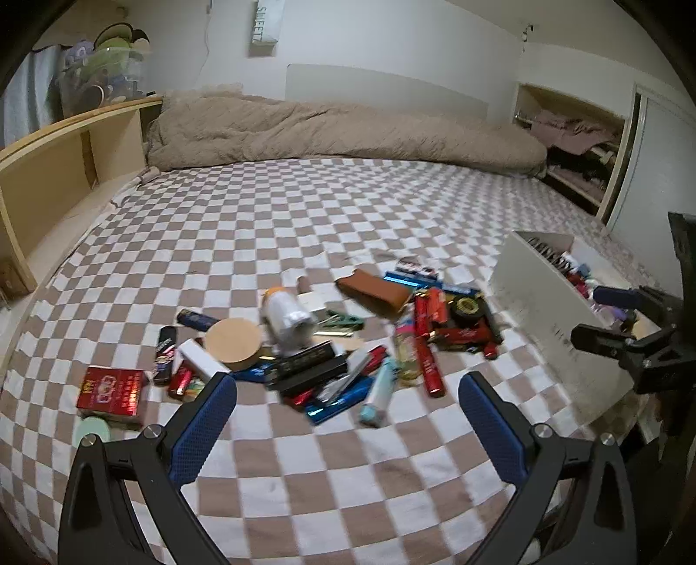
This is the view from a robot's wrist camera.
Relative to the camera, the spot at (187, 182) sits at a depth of 65.9 centimeters.
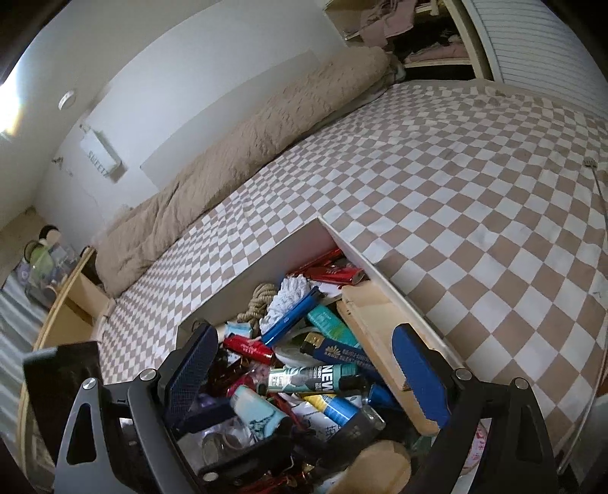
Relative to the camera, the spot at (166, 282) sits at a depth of 73.1 centimeters.
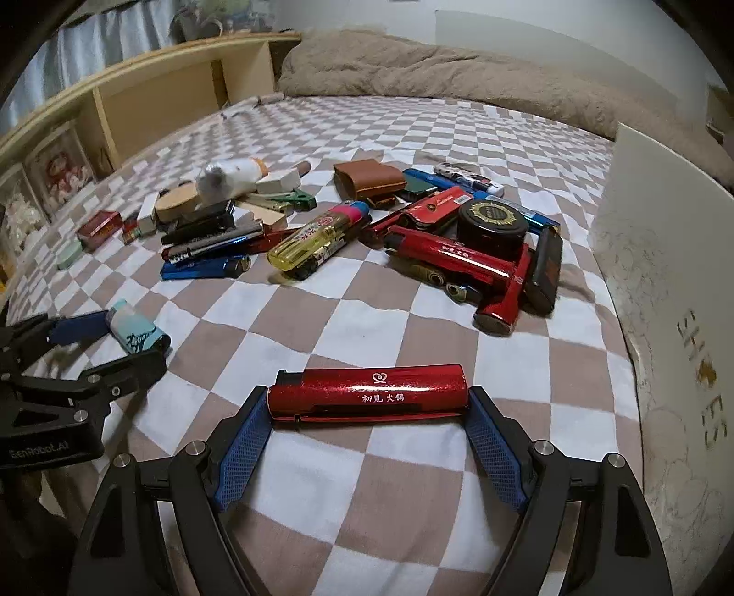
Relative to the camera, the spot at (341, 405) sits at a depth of 10.2 centimeters.
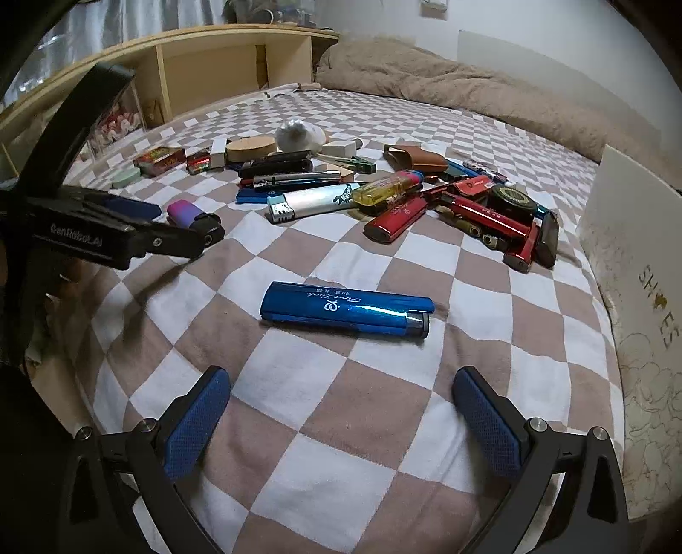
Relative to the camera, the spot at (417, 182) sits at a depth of 22.0 centimeters.
